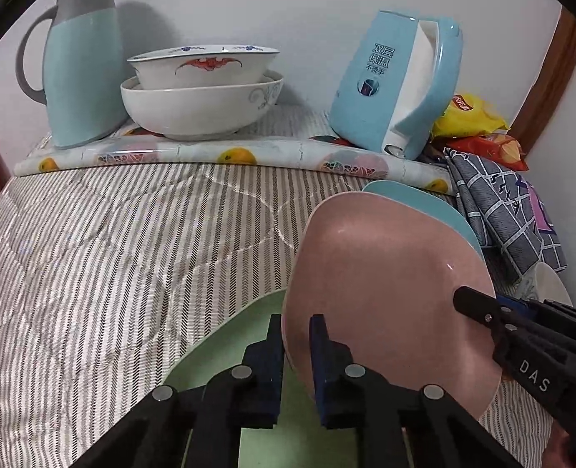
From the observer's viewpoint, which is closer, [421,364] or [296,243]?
[421,364]

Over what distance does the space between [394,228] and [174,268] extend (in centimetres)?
16.1

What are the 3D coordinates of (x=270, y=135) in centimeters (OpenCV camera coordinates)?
(-2.2, -12.6, 31.1)

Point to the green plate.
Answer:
(225, 359)

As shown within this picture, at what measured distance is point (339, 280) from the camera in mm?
150

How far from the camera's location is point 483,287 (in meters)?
0.140

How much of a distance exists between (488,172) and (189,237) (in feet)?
1.220

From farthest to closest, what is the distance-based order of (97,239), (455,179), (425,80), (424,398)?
(455,179)
(425,80)
(97,239)
(424,398)

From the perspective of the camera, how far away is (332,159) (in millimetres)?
257

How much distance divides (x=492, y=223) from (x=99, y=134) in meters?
0.501

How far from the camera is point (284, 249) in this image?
20.1cm

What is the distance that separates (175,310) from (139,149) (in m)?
0.176

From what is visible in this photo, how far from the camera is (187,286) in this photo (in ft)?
0.548

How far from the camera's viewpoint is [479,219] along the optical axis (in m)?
0.247

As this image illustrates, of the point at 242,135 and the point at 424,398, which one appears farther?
the point at 242,135

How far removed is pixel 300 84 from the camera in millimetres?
371

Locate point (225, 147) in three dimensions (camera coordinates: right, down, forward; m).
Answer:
(-0.062, -0.085, 0.238)

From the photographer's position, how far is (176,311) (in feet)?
0.505
